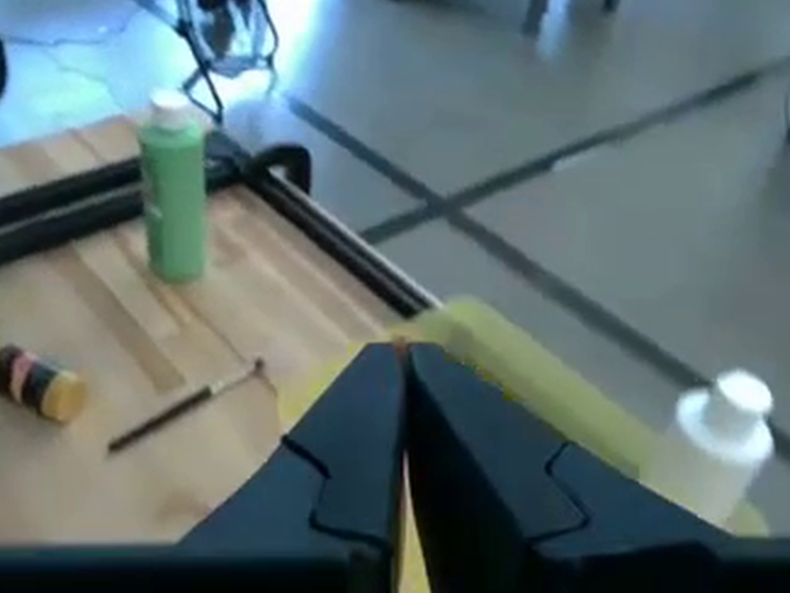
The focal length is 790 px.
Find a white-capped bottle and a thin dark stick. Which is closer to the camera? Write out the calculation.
White-capped bottle: at (713, 453), depth ≈ 40.8 cm
Thin dark stick: at (219, 387), depth ≈ 58.9 cm
Comparison: 40.8 < 58.9
Closer: white-capped bottle
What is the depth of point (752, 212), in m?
2.398
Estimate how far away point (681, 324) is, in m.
1.974
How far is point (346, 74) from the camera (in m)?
2.898
